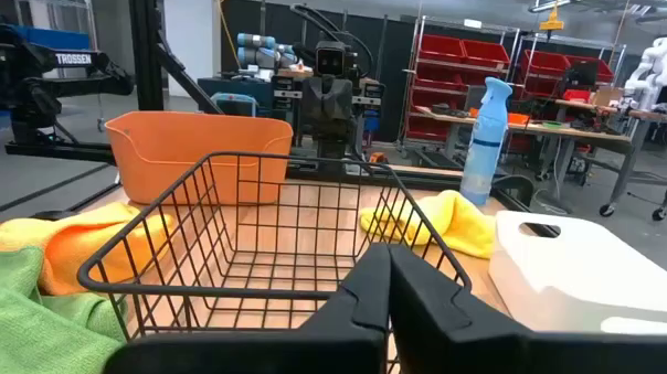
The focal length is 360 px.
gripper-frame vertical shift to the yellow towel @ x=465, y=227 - 17 centimeters down
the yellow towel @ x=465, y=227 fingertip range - 44 centimeters
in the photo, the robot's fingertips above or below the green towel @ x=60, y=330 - above
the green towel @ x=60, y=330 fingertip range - 29 centimeters
